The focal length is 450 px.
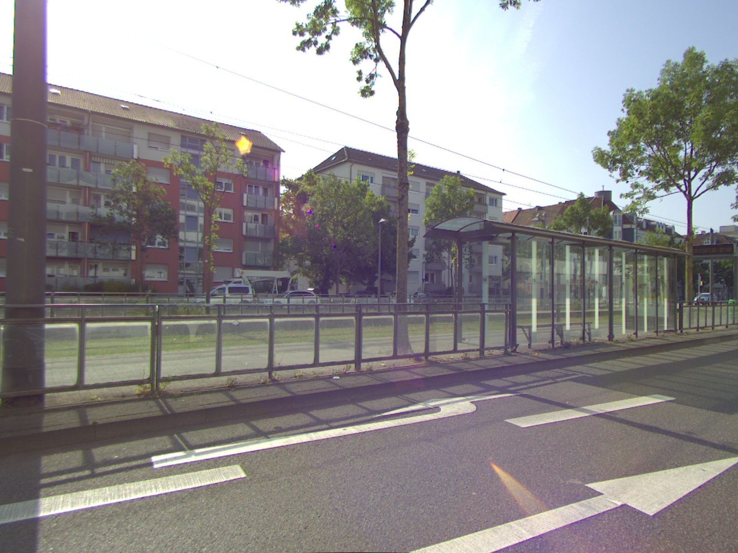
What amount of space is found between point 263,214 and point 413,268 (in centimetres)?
1960

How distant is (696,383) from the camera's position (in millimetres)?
6969

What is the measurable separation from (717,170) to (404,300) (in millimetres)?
12404

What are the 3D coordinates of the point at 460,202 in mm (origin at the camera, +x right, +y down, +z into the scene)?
(4885, -3774, 24400)

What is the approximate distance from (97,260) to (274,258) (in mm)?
14486

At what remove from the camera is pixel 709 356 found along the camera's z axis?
9.78m

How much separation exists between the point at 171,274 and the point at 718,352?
123 feet

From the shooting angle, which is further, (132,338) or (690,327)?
(690,327)

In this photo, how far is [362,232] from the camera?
33305 millimetres

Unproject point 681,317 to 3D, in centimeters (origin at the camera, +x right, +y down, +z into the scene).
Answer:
(980, 124, 1440)

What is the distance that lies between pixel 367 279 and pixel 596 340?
3779 centimetres

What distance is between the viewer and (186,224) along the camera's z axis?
42.1 meters

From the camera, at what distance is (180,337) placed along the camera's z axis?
12.3 meters

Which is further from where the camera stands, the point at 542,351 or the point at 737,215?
the point at 737,215

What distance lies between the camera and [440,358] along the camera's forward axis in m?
7.73

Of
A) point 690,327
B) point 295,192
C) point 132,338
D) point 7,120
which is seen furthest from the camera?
point 295,192

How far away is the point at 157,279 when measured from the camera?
37.7 metres

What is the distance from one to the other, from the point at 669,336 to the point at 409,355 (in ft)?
27.9

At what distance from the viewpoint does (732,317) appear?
57.3ft

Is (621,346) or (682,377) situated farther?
(621,346)

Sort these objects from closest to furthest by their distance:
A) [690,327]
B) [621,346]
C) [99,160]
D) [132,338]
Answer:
[621,346] < [132,338] < [690,327] < [99,160]

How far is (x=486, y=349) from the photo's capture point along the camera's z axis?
8.70 m

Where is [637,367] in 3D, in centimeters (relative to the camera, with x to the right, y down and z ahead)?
(478, 156, 817)
